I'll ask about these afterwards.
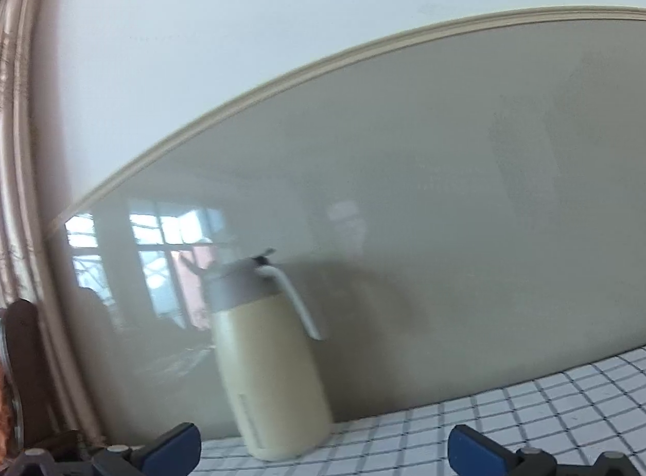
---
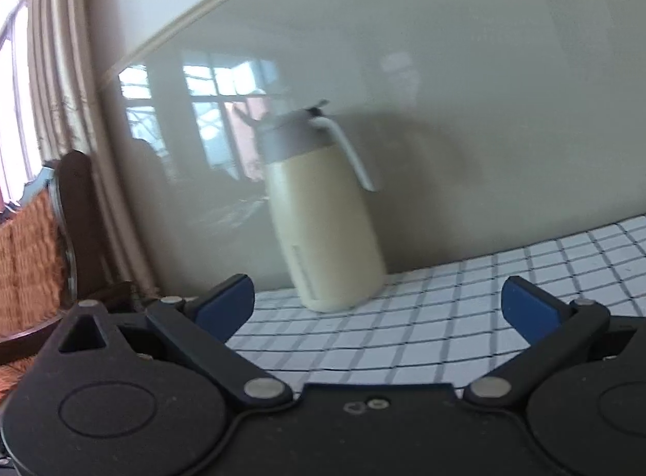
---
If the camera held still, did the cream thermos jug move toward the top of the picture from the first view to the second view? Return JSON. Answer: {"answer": "yes"}
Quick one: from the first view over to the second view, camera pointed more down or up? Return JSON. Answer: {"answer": "down"}
